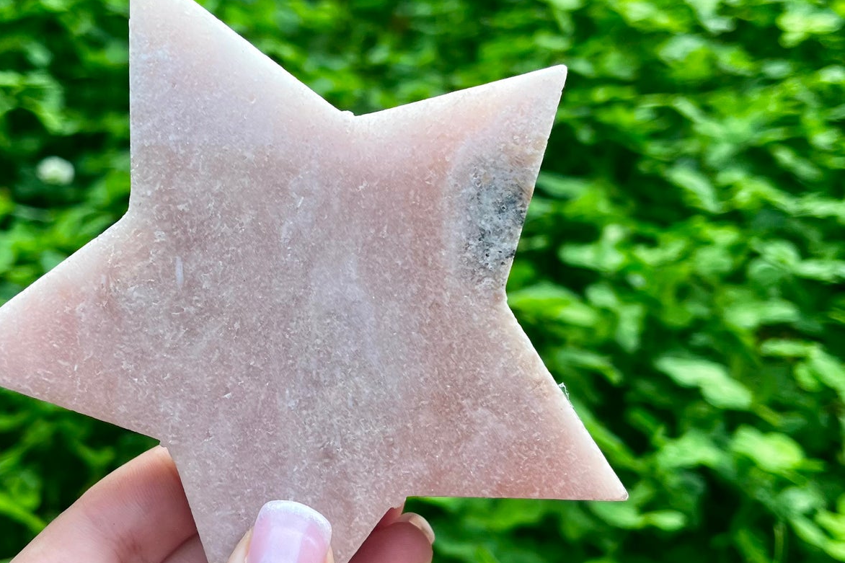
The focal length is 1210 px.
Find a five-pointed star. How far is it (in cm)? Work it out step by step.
Pixel: (305, 292)
Opposite edges: (127, 215), (624, 491)
Apparent size = sqrt((624 - 127)^2 + (491 - 215)^2) = 568 px
Physical size: about 9.8 cm
Distance = focal length * physical size / apparent size = 1210 * 9.8 / 568 = 20.9 cm
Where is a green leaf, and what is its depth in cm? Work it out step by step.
Pixel: (706, 380)
Opposite edges: (661, 357), (750, 403)
Apparent size = sqrt((750 - 661)^2 + (403 - 357)^2) = 100 px
Physical size: about 2.2 cm
Distance = focal length * physical size / apparent size = 1210 * 2.2 / 100 = 26.6 cm
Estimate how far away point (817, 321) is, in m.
0.29
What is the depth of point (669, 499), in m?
0.27
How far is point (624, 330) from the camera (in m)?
0.28
